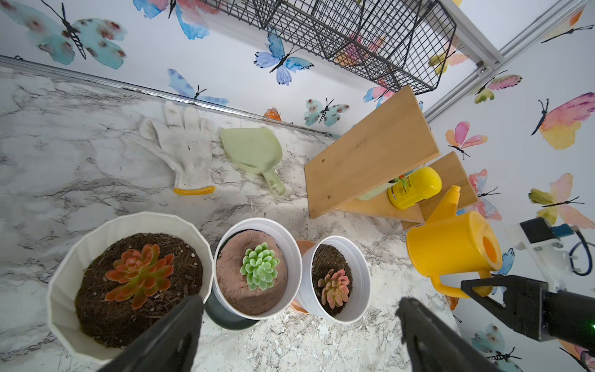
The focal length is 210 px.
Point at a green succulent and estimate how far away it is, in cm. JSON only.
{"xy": [259, 261], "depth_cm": 29.6}
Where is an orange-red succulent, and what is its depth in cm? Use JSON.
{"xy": [143, 273], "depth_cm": 23.5}
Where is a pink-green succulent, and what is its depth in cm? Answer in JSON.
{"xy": [335, 291], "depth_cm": 35.6}
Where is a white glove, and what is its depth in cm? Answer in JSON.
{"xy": [178, 141], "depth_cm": 42.3}
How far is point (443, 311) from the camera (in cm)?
63.1
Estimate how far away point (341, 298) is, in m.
0.360
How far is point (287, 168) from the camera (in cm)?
55.8
